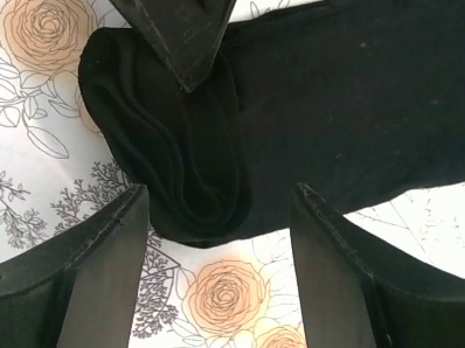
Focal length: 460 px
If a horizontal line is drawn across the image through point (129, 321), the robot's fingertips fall above it.
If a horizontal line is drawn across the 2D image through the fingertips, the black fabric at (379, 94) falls above it.
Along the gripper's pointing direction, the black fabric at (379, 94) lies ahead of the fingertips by 0.07m.
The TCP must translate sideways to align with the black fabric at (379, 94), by 0.07m right.
